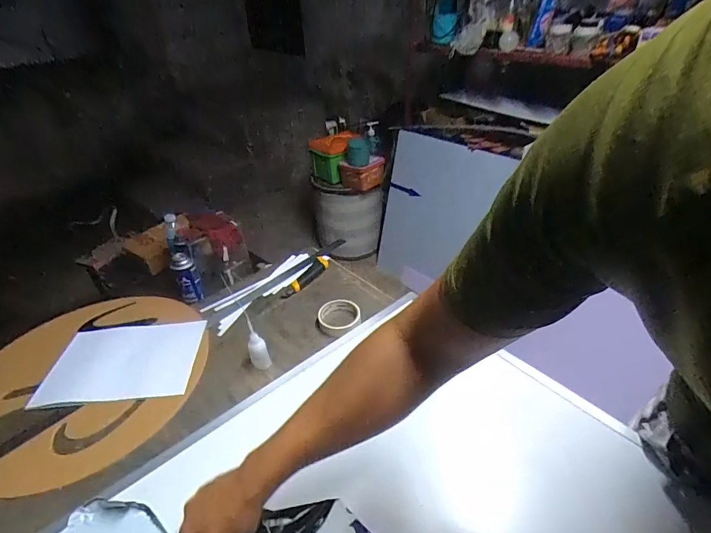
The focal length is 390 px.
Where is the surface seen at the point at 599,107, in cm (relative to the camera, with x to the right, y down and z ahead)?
(13.4, -8.7, 21.7)

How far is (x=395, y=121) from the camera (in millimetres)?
2359

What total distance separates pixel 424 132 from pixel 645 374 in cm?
143.7

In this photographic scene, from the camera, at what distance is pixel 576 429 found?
0.607m

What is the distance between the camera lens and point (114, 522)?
52.1 cm

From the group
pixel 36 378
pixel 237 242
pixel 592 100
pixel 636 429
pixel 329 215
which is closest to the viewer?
pixel 592 100

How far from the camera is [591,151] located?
8.19 inches

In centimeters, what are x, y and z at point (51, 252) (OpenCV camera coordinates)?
(-103.6, -4.9, 134.7)

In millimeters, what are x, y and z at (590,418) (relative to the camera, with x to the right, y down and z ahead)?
(360, 234, 605)

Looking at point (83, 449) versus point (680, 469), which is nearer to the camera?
point (680, 469)

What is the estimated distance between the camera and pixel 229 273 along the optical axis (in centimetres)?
119.5

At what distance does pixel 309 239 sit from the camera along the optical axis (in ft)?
7.180

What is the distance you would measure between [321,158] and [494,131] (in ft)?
2.690

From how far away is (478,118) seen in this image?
1.774m

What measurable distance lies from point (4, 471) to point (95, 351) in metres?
0.240

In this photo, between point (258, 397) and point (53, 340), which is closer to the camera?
point (258, 397)

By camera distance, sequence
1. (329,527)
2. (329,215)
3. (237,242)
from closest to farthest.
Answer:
(329,527) < (237,242) < (329,215)

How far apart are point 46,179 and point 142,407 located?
128.0cm

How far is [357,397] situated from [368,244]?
1885 mm

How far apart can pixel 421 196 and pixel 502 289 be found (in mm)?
1730

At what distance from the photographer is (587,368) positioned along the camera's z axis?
0.718m

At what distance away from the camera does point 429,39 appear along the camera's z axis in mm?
1523

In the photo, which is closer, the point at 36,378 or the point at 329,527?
the point at 329,527
